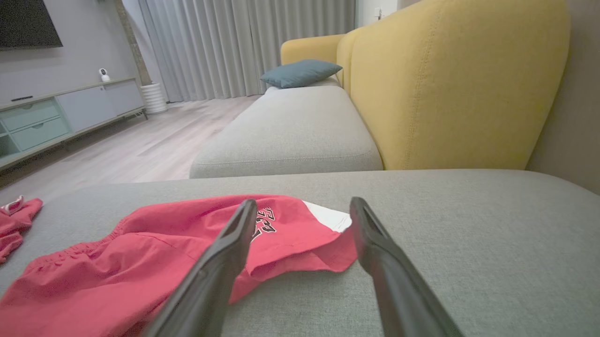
- depth order the spot at (50, 214) vs the low cabinet located at (56, 112) - farther: low cabinet located at (56, 112)
- depth order the spot at (149, 167) vs the spot at (252, 29) - farther: spot at (252, 29)
- depth order the spot at (100, 59) vs the spot at (520, 261) - farther: spot at (100, 59)
- depth to the spot at (135, 93) (metres): 2.6
- measured depth of the spot at (77, 28) (metres): 2.3
